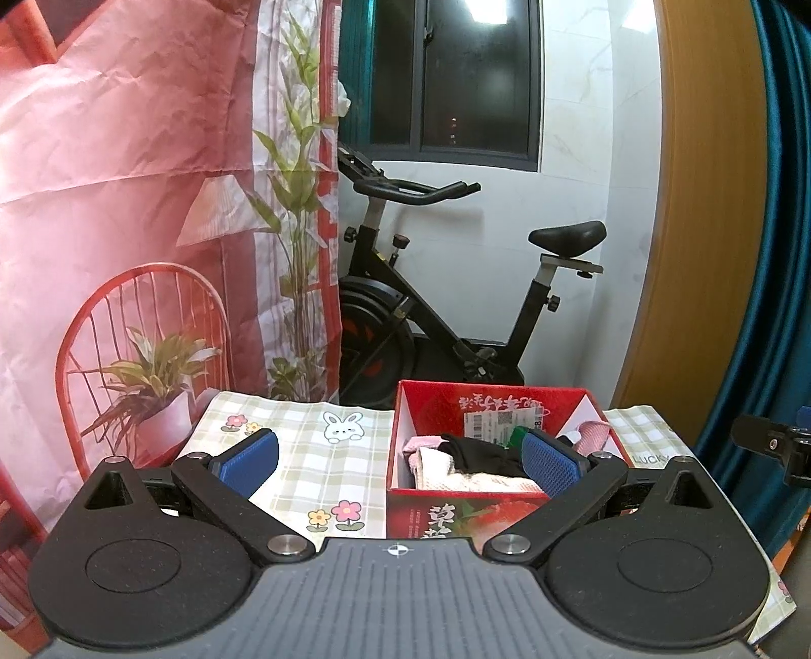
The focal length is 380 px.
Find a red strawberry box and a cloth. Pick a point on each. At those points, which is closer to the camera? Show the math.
Red strawberry box: pixel (429, 408), depth: about 59.2 cm
Cloth: pixel (474, 456), depth: about 44.0 cm
Comparison: 44.0 < 59.2
Closer: cloth
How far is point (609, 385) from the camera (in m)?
1.062
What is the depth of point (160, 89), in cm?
41.5
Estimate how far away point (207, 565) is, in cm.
5.0
